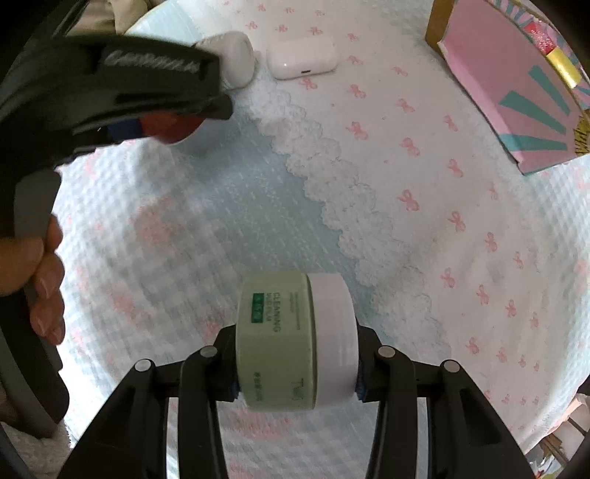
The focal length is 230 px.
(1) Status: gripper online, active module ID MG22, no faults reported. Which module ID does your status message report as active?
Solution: The active module ID is MG22.
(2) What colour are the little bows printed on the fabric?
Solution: Pink
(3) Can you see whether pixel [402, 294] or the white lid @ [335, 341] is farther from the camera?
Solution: The farther one is pixel [402, 294].
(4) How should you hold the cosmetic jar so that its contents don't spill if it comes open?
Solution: Keep it upright, gripping its sides gently
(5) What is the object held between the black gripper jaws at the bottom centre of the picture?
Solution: A jar of cleansing balm
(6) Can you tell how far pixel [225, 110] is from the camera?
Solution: Depth: 13.4 cm.
